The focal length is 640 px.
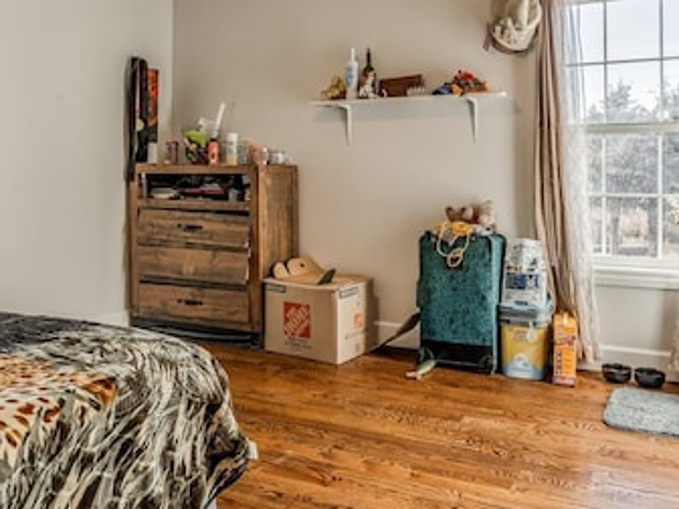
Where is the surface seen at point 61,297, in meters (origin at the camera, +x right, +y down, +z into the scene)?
(-1.66, 0.24, 4.00)

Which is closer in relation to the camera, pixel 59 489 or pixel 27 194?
pixel 59 489

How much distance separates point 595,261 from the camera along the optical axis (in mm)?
3527

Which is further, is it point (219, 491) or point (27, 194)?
point (27, 194)

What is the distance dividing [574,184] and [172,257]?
8.25 feet

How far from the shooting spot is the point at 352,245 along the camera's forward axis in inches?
165

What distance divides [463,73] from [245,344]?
84.1 inches

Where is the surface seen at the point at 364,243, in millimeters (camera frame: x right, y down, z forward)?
(167, -83, 4142)

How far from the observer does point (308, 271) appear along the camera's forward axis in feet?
13.8

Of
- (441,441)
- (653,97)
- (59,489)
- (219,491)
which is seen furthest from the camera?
(653,97)

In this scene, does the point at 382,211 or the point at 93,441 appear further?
the point at 382,211

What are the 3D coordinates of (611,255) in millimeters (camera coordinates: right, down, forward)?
(1504, -2, 3527)

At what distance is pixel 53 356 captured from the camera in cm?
194

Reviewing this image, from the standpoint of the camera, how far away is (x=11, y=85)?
358 cm

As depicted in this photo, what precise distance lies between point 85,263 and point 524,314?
8.77ft

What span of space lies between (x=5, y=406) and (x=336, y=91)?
284 cm

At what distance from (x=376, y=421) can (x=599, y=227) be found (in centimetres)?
167

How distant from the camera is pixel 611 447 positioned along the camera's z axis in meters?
2.64

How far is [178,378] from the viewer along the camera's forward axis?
80.0 inches

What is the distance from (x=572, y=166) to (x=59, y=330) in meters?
2.58

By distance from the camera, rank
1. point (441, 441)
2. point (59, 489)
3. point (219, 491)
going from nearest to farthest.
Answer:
point (59, 489)
point (219, 491)
point (441, 441)

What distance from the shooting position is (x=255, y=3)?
4.32 metres

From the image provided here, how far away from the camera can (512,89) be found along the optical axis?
3.58 m
